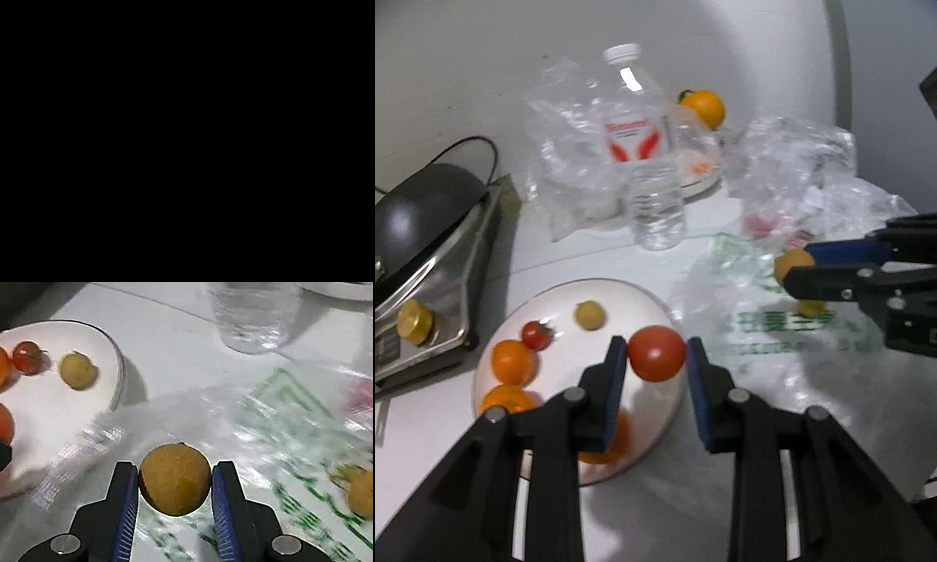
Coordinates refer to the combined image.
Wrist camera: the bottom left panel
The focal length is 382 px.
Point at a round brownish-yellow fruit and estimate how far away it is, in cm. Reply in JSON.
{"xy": [173, 477], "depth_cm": 11.6}
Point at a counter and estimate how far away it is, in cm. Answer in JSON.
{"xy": [154, 320], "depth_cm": 33.9}
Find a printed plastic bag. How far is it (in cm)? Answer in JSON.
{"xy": [308, 462], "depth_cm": 20.2}
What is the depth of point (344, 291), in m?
0.289
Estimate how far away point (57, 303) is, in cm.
39.8
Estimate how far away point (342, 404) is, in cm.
19.7
